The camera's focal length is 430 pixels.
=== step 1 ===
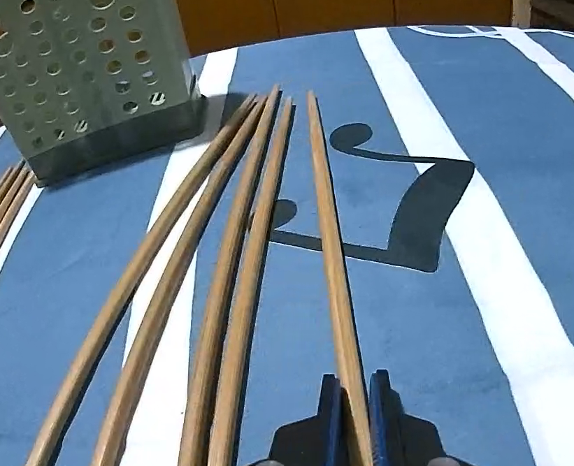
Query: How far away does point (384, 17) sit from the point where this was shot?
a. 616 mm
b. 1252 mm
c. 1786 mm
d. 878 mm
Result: b
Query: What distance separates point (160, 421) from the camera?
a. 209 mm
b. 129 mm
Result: b
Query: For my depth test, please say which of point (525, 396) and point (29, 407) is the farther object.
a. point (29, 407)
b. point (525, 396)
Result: a
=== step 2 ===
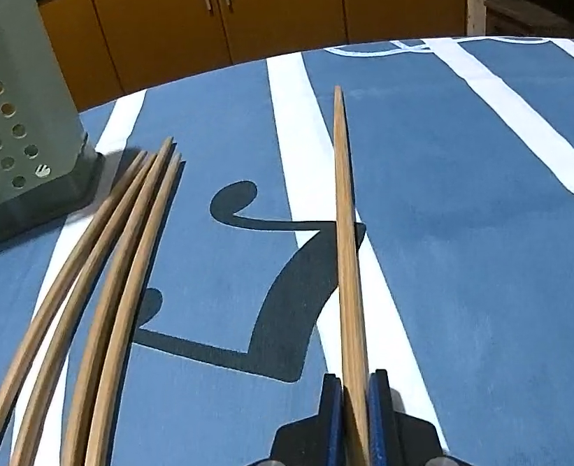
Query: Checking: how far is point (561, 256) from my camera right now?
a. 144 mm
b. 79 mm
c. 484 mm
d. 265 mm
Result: a
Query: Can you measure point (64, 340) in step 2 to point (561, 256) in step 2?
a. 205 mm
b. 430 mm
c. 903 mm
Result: a
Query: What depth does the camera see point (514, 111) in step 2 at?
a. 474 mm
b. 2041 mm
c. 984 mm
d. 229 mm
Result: d
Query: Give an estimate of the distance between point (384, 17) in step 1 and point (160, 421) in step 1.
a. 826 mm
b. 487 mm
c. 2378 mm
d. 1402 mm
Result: d
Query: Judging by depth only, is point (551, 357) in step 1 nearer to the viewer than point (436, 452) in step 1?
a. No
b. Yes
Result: a
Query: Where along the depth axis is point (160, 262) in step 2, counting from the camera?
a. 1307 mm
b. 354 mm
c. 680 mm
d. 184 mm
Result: d
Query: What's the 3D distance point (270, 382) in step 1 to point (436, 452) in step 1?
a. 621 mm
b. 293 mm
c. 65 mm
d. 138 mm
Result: c
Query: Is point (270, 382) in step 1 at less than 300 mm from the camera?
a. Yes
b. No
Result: a
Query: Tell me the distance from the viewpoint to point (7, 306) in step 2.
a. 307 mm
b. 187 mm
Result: b
